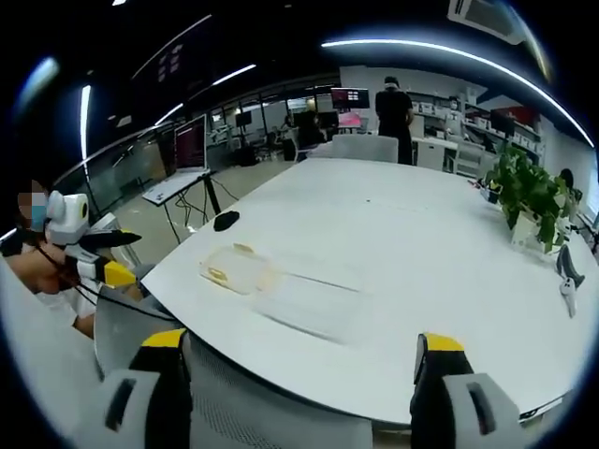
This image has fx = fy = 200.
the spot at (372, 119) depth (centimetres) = 370
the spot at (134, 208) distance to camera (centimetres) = 347
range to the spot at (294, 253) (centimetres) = 46
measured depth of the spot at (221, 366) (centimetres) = 26
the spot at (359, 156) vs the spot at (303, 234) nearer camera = spot at (303, 234)
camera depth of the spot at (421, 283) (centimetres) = 33
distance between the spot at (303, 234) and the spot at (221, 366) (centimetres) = 37
